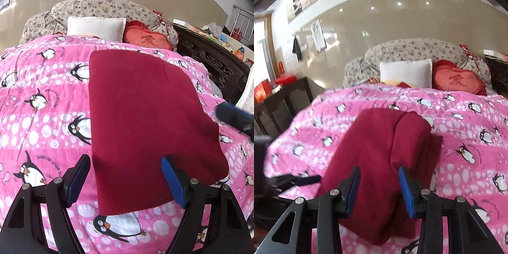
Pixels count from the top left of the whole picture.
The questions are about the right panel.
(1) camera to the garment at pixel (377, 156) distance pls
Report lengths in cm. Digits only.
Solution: 19.0
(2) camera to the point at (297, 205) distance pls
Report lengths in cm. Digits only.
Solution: 5.1
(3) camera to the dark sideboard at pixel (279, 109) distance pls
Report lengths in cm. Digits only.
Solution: 176.8
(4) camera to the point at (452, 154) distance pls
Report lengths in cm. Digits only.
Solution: 20.6
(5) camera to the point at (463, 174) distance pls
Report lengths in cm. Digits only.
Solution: 17.6
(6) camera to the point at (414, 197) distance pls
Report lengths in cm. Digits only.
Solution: 6.8
